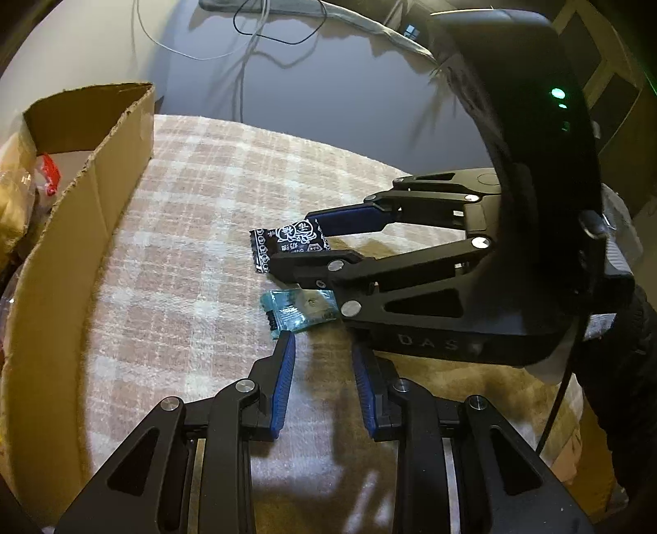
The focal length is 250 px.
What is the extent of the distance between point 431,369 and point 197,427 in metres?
0.144

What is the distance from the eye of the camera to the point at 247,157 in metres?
0.193

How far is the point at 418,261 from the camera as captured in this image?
3.50 inches

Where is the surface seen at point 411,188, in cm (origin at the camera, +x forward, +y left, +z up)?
(14.0, -5.3, 5.1)

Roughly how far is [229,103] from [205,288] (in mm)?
603

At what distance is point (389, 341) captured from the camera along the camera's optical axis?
80 millimetres

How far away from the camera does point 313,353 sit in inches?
5.04

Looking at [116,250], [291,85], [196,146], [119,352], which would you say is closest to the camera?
[119,352]

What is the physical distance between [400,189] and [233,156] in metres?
0.138

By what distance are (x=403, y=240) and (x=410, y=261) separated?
0.129m

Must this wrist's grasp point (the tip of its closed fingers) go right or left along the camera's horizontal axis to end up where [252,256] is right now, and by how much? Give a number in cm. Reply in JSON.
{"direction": "left", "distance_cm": 4.2}

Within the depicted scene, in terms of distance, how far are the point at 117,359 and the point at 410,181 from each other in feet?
0.609

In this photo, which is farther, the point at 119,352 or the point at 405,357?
the point at 405,357

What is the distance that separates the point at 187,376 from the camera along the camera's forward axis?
96 millimetres

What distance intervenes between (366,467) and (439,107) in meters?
0.776

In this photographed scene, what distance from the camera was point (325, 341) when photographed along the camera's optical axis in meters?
0.135

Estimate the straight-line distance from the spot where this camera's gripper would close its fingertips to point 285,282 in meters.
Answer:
0.038

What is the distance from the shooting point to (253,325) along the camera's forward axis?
0.405 feet

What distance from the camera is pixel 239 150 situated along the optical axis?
0.637 ft

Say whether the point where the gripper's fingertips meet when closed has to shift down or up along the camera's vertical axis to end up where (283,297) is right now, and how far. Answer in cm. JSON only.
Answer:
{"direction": "up", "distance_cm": 2.2}

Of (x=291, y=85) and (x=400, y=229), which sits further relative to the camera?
(x=291, y=85)

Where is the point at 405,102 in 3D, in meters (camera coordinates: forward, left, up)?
(0.534, -0.218, 0.453)

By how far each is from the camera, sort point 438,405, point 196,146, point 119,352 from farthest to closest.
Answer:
point 196,146 > point 119,352 > point 438,405

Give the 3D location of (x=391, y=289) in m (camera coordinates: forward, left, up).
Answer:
(0.096, -0.026, -0.006)

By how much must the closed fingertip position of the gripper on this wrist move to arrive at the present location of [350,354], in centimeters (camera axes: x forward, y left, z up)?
(0.5, -1.5, -1.0)

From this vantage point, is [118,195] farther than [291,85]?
No

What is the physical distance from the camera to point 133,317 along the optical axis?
0.098 m
